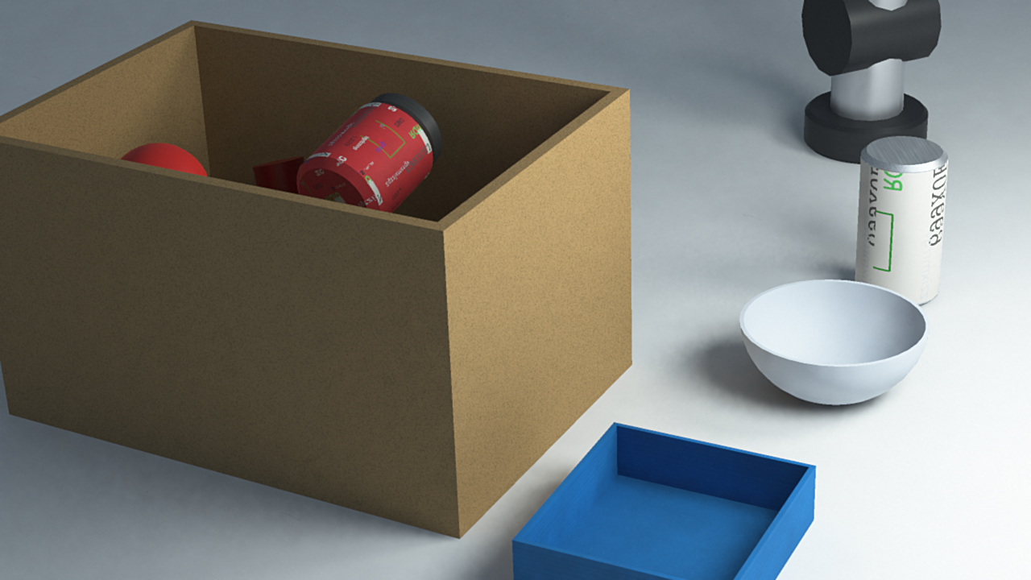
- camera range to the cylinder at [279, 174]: 1.5 meters
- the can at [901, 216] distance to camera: 1.5 meters
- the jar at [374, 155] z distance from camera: 1.4 meters
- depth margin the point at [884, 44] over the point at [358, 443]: 0.5 meters
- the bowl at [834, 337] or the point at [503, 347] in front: the point at [503, 347]
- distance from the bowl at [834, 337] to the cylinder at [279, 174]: 0.4 meters
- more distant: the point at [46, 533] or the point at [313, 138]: the point at [313, 138]
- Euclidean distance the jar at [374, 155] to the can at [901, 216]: 0.4 meters
